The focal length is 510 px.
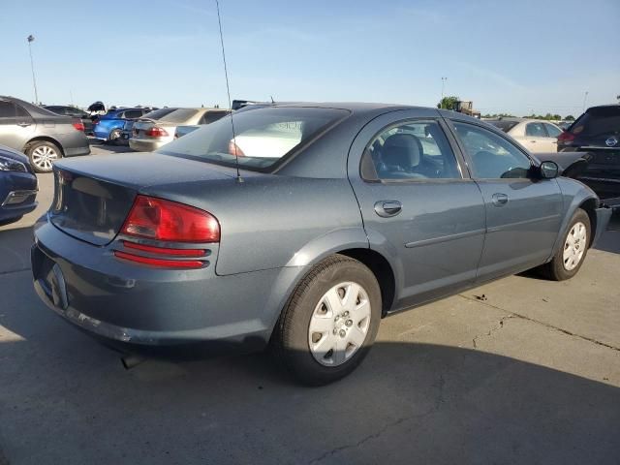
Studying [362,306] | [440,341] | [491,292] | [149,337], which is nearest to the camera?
[149,337]

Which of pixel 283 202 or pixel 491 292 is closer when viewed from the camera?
pixel 283 202

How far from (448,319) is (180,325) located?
2.20 meters

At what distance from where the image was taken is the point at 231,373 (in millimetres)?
2834

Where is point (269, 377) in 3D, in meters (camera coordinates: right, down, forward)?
(-0.22, 0.80, 2.81)

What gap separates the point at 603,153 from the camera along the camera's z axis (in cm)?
718

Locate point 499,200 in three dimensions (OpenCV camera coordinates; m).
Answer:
(1.33, -0.23, 3.54)

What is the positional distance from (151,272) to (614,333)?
3253 mm

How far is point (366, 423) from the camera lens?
245 cm

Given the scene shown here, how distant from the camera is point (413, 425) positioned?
96.3 inches

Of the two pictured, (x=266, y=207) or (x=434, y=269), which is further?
(x=434, y=269)

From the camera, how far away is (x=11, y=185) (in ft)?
16.8

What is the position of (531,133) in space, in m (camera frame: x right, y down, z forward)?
(5.46, -2.45, 12.48)

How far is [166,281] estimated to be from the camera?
214cm

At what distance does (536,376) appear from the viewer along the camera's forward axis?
2.97 m

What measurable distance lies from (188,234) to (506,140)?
2.80 meters

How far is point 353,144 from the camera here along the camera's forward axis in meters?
2.83

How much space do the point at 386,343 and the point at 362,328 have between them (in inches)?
19.9

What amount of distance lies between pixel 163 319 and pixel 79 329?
0.54 m

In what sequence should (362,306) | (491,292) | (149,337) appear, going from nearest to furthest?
(149,337), (362,306), (491,292)

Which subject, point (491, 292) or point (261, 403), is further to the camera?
point (491, 292)

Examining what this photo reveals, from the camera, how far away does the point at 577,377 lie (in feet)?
9.80

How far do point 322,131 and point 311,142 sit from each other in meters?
0.13
